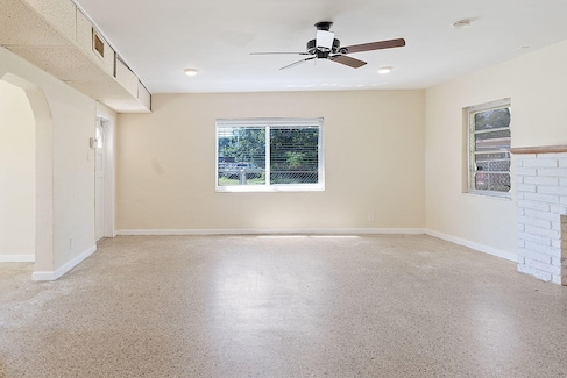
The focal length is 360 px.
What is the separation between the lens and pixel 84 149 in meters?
4.30

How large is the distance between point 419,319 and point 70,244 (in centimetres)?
365

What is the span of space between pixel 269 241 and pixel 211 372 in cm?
370

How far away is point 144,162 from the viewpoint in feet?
20.0

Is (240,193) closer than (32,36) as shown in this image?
No

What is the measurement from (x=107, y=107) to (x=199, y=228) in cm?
248

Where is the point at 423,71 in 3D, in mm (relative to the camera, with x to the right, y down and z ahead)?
(1901, -1617, 5178)

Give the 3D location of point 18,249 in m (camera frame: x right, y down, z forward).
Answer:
(-3.30, 0.75, 4.17)

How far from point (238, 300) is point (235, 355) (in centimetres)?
94

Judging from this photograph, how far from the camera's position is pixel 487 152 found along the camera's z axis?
522cm

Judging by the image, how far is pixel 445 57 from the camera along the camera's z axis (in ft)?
14.9

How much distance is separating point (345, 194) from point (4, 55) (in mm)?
5108

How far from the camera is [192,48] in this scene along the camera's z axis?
12.6ft

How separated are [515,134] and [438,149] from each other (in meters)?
1.52

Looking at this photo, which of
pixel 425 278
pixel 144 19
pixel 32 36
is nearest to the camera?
pixel 32 36

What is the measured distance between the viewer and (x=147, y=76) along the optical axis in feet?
16.1

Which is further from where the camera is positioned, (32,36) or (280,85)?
(280,85)

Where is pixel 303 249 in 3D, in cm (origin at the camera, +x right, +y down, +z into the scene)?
(27, 86, 512)

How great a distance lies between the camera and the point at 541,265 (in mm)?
3891

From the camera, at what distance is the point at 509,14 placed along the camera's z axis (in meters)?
3.31

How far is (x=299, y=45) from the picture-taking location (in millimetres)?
3891

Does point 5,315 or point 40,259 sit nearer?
point 5,315

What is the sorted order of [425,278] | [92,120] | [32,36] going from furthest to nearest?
[92,120], [425,278], [32,36]
